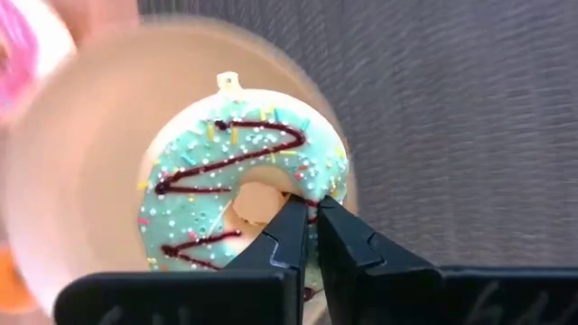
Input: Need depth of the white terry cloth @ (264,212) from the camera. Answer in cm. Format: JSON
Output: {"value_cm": null}
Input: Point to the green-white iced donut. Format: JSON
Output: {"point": [244, 189]}
